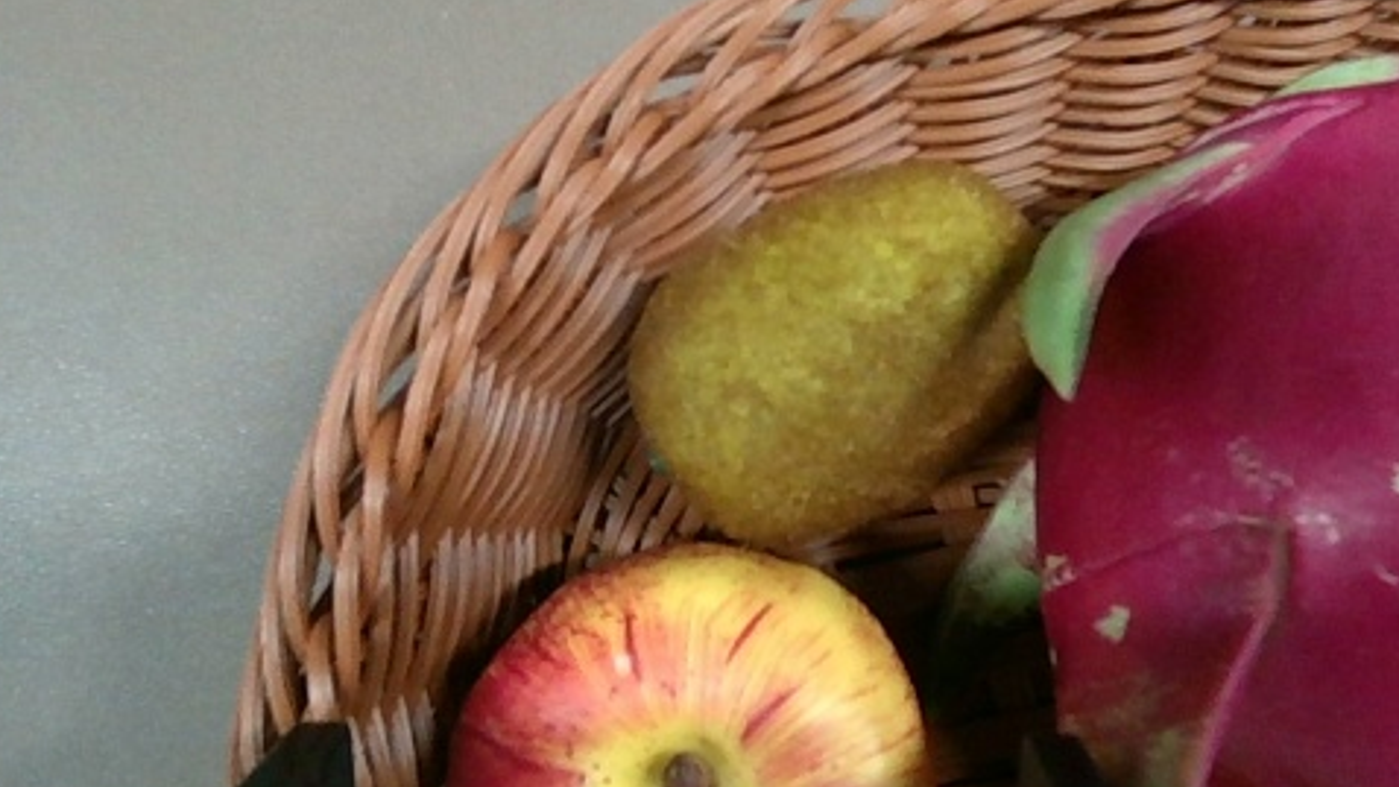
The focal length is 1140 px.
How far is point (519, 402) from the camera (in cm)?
17.0
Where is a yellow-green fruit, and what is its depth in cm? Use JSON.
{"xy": [826, 346], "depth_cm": 15.8}
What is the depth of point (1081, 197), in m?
0.205
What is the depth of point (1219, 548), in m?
0.134
